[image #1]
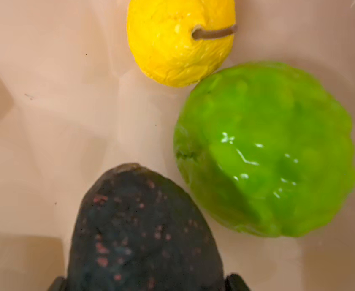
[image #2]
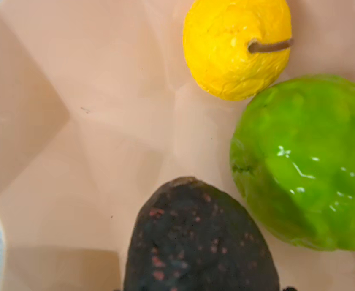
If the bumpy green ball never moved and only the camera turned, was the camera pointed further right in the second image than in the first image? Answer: No
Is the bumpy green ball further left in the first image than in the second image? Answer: Yes
